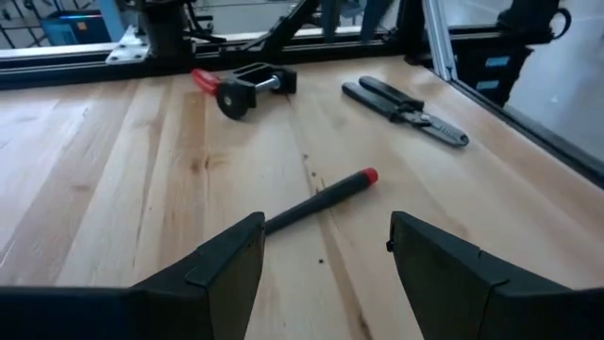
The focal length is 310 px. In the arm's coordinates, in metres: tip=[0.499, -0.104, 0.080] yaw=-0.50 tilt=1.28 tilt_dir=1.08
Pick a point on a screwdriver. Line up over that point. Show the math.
Screwdriver: at (321, 200)
Spot straight below the gripper: (327, 337)
Error right in the image ≈ 0.001 m
Error up in the image ≈ 0.094 m
Image right, in the arm's axes = (cos(yaw), sin(yaw)) = (cos(-0.50), sin(-0.50)) = (0.878, -0.479)
Image up, in the arm's axes = (-sin(yaw), cos(yaw)) = (0.479, 0.878)
Move = error right · image right + error up · image up = 0.001 · (0.878, -0.479) + 0.094 · (0.479, 0.878) = (0.046, 0.082) m
New position = tip + move = (0.499, -0.104) + (0.046, 0.082) = (0.545, -0.022) m
Length of the move = √(0.046² + 0.082²) = 0.094 m
Lined up before the move (within 0.02 m)? 0.094 ≥ 0.02, so no
